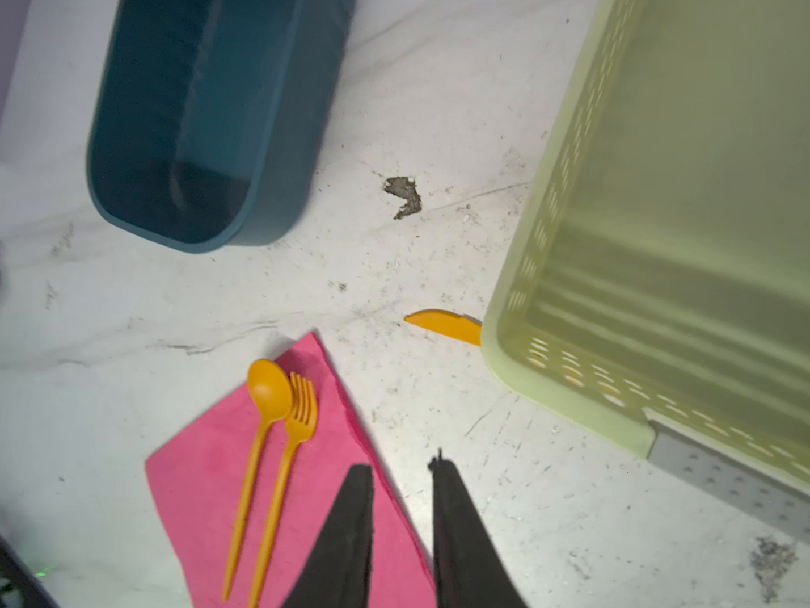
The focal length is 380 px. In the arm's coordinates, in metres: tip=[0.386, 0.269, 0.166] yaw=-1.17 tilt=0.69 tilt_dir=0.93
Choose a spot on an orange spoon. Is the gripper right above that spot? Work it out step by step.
Orange spoon: pixel (269, 384)
Going straight down, the gripper lands at: (485, 381)
Error right in the picture ~ -0.147 m
Error up in the picture ~ -0.008 m
Picture right, in the arm's axes = (cos(yaw), sin(yaw)) = (cos(-1.17), sin(-1.17)) = (0.390, -0.921)
Picture up, in the arm's axes = (-sin(yaw), cos(yaw)) = (0.921, 0.390)
Move = error right * picture right + error up * picture up = -0.147 * (0.390, -0.921) + (-0.008) * (0.921, 0.390) = (-0.065, 0.132) m
New position = tip + move = (0.386, 0.269) + (-0.065, 0.132) = (0.321, 0.401) m
Distance to move = sqrt((-0.065)**2 + 0.132**2) = 0.147 m
Lined up (within 0.02 m)? 0.147 >= 0.02, so no
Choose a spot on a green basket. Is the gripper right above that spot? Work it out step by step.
Green basket: pixel (722, 292)
Going straight down, the gripper lands at: (485, 381)
Error right in the picture ~ 0.117 m
Error up in the picture ~ 0.047 m
Picture right, in the arm's axes = (cos(yaw), sin(yaw)) = (cos(-1.17), sin(-1.17)) = (0.390, -0.921)
Picture up, in the arm's axes = (-sin(yaw), cos(yaw)) = (0.921, 0.390)
Move = error right * picture right + error up * picture up = 0.117 * (0.390, -0.921) + 0.047 * (0.921, 0.390) = (0.089, -0.089) m
New position = tip + move = (0.386, 0.269) + (0.089, -0.089) = (0.475, 0.180) m
Distance to move = sqrt(0.089**2 + (-0.089)**2) = 0.126 m
Lined up (within 0.02 m)? 0.126 >= 0.02, so no
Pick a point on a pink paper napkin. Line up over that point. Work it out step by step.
Pink paper napkin: pixel (197, 469)
Going straight down, the gripper lands at: (485, 381)
Error right in the picture ~ -0.227 m
Error up in the picture ~ -0.077 m
Picture right, in the arm's axes = (cos(yaw), sin(yaw)) = (cos(-1.17), sin(-1.17)) = (0.390, -0.921)
Picture up, in the arm's axes = (-sin(yaw), cos(yaw)) = (0.921, 0.390)
Move = error right * picture right + error up * picture up = -0.227 * (0.390, -0.921) + (-0.077) * (0.921, 0.390) = (-0.159, 0.179) m
New position = tip + move = (0.386, 0.269) + (-0.159, 0.179) = (0.227, 0.448) m
Distance to move = sqrt((-0.159)**2 + 0.179**2) = 0.239 m
Lined up already (within 0.02 m)? 0.239 >= 0.02, so no
